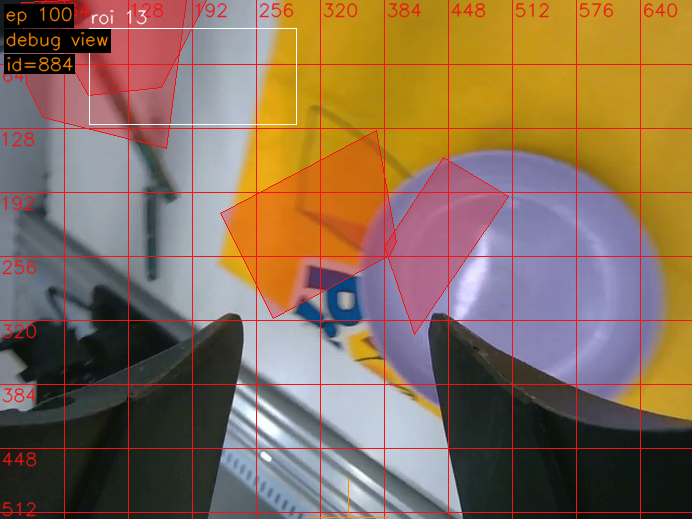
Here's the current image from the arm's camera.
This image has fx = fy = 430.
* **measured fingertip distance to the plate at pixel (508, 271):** 19.7 cm
